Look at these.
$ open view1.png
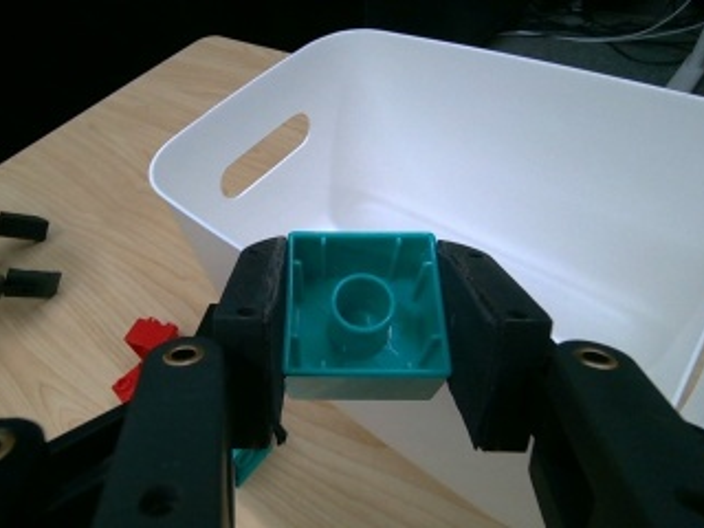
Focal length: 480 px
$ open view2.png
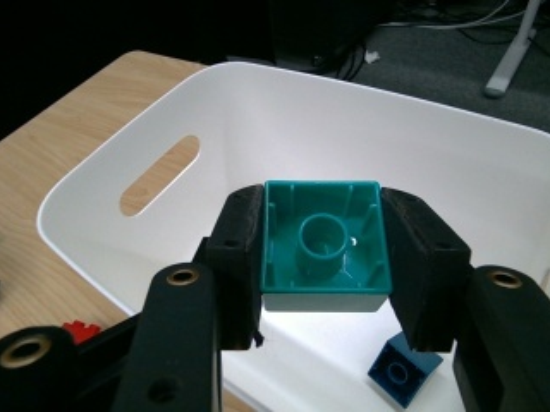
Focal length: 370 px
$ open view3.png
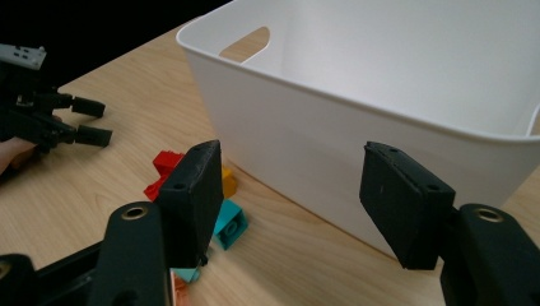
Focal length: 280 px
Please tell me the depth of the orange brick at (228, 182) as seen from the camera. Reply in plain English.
The depth of the orange brick at (228, 182) is 277 millimeters.
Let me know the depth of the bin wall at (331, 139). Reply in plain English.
The bin wall at (331, 139) is at a depth of 165 millimeters.
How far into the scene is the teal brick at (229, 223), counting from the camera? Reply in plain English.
The camera sees the teal brick at (229, 223) at a depth of 240 millimeters.
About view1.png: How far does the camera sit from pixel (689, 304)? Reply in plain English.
The range from the camera to pixel (689, 304) is 266 millimeters.
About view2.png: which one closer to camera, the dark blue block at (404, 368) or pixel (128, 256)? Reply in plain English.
Checking the dark blue block at (404, 368) against pixel (128, 256), the one with less depth is the dark blue block at (404, 368).
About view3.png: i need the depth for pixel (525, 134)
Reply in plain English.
Pixel (525, 134) sits 189 millimeters from the camera.
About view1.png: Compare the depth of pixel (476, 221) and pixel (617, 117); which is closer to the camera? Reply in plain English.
The nearer to the camera, of pixel (476, 221) and pixel (617, 117), is pixel (617, 117).
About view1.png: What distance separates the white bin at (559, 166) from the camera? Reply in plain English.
Along the camera's viewing axis, the white bin at (559, 166) is 285 millimeters out.
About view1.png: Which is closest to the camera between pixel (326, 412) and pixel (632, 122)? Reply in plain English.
Looking at pixel (326, 412) and pixel (632, 122), the camera sits closer to pixel (632, 122).
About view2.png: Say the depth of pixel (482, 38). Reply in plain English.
The camera is separated from pixel (482, 38) by 1689 millimeters.
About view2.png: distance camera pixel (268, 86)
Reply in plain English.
From where the picture was taken, pixel (268, 86) is about 279 millimeters away.
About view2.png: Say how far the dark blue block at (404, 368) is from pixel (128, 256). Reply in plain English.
Straight-line distance, the dark blue block at (404, 368) to pixel (128, 256): 209 millimeters.
